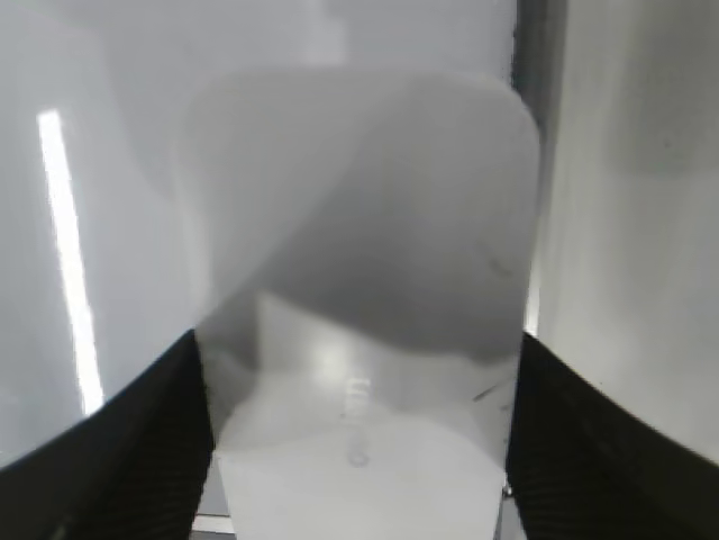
depth of the point at x=485, y=511 (meters):
0.115
sensor-to-point at x=394, y=321 distance (meters):
0.103
depth to the point at x=454, y=377 (meters):
0.106
real distance the point at x=298, y=216 to the point at x=403, y=159 (meters):
0.021
